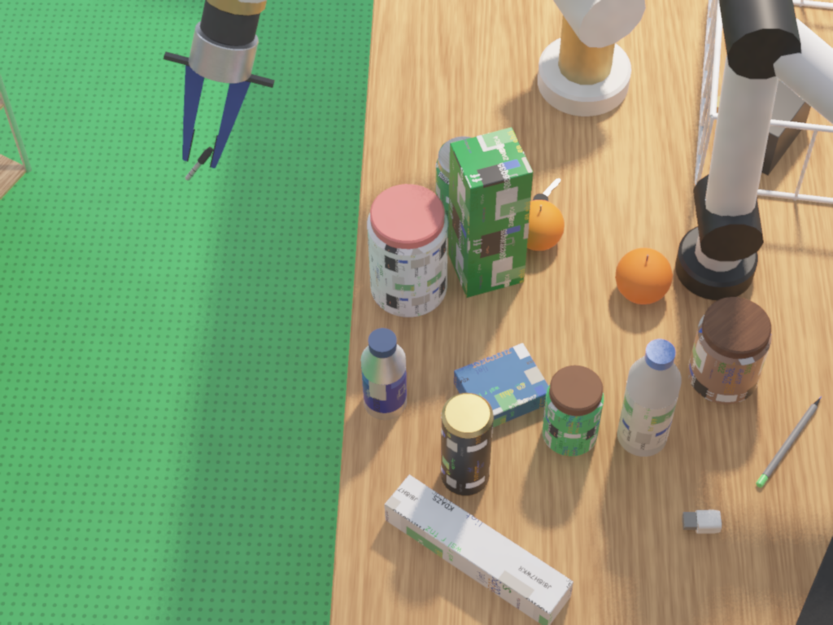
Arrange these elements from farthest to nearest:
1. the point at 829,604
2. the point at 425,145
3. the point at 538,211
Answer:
1. the point at 425,145
2. the point at 538,211
3. the point at 829,604

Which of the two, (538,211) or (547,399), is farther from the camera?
(538,211)

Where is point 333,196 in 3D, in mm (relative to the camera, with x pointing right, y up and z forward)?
(-150, 210, 2844)

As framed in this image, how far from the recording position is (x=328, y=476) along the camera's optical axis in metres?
2.522

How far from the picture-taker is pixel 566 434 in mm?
1673

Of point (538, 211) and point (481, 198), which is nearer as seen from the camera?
point (481, 198)

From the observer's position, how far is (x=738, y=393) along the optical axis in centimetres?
172.9

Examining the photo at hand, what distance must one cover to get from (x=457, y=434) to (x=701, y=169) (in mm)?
525

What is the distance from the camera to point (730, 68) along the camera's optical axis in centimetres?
155.5

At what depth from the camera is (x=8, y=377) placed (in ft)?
8.634

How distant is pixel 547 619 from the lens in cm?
158.7

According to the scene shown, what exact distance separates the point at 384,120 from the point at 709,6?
1.548 ft

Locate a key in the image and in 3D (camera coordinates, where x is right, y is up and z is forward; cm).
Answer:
(547, 193), at (16.0, 14.6, 192.1)

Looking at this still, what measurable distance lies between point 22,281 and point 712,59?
1349mm

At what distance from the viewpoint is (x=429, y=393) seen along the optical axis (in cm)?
176.3

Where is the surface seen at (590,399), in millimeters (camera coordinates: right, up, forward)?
(181, -91, 1640)

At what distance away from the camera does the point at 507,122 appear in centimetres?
198.8

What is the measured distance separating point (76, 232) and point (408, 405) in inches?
48.50
